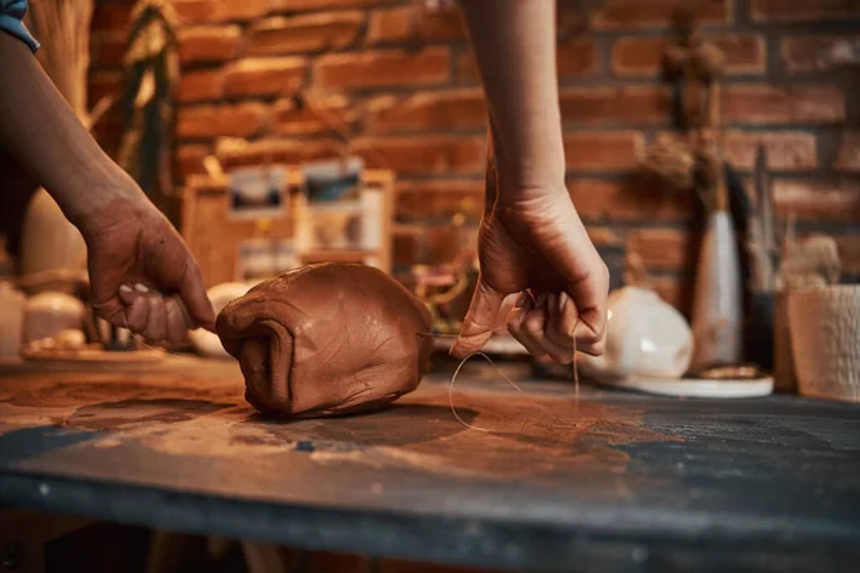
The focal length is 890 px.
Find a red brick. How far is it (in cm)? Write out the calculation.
Position in the image: (657, 46)
Endpoints: (612, 56), (764, 52)
Span in pixels = sqrt((764 - 612)^2 + (56 - 52)^2) = 152 px
Physical span ≈ 19.8 cm
Distance from the camera = focal length * physical span / span in pixels = 890 * 19.8 / 152 = 115.9 cm
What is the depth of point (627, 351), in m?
0.920
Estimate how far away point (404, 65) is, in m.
1.258
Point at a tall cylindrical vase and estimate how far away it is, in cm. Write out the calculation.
Position in the image: (718, 297)
Endpoints: (715, 364), (720, 211)
Span in pixels = sqrt((720 - 715)^2 + (364 - 211)^2) = 153 px
Physical span ≈ 18.0 cm
Distance from the camera = focal length * physical span / span in pixels = 890 * 18.0 / 153 = 104.7 cm
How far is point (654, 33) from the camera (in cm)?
115.8
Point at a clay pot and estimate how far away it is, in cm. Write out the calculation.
Position in the image: (826, 341)
Endpoints: (822, 287), (832, 398)
Span in pixels = sqrt((832 - 822)^2 + (398 - 287)^2) = 111 px
Physical span ≈ 11.0 cm
Distance from the camera = focal length * physical span / span in pixels = 890 * 11.0 / 111 = 88.2 cm
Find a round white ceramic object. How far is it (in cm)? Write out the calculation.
Position in the image: (644, 337)
Endpoints: (608, 315), (688, 363)
Span in pixels = sqrt((688 - 608)^2 + (363 - 315)^2) = 93 px
Physical span ≈ 9.7 cm
Distance from the camera = focal length * physical span / span in pixels = 890 * 9.7 / 93 = 92.8 cm
